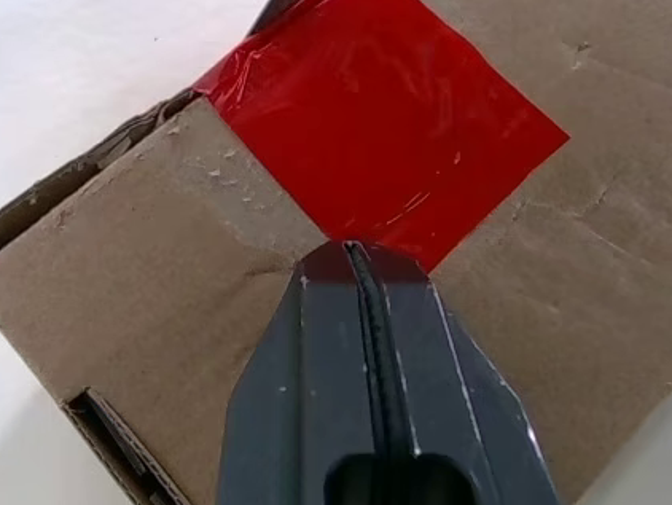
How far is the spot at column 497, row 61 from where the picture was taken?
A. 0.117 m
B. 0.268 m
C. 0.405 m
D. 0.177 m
A
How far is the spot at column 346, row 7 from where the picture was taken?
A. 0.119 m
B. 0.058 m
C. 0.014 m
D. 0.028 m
A
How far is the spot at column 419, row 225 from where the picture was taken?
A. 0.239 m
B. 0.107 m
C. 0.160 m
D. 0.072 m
B
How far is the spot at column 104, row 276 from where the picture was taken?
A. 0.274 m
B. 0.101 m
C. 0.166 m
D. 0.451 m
B
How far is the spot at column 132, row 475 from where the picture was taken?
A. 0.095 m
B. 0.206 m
A
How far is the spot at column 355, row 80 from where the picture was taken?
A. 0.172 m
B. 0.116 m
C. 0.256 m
B
